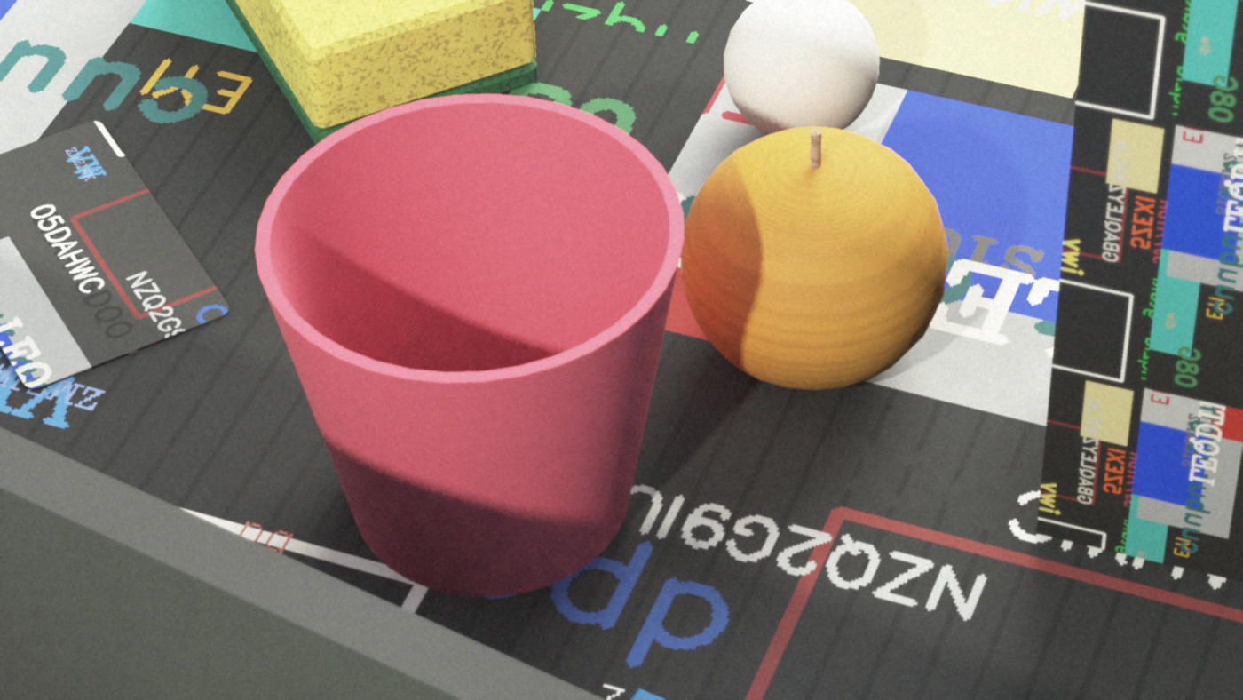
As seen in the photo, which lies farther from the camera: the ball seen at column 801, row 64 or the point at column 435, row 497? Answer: the ball seen at column 801, row 64
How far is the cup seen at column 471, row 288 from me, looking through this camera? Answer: approx. 29.3 inches
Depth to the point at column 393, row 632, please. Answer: approx. 21.8 inches
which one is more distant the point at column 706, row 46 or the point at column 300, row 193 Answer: the point at column 706, row 46
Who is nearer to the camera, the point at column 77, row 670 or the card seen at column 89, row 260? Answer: the point at column 77, row 670
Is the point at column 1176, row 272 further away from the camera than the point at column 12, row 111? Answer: no
